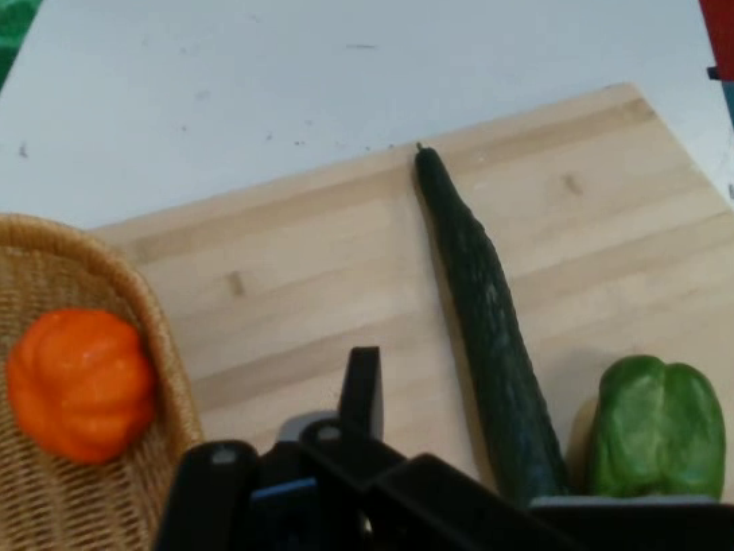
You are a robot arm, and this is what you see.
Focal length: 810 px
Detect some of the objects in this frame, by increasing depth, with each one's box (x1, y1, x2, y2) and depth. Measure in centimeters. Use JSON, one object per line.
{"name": "orange pumpkin", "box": [7, 309, 155, 463], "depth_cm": 41.5}
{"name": "green bell pepper", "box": [587, 356, 726, 500], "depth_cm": 42.0}
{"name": "green cucumber", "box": [415, 145, 570, 508], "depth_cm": 42.8}

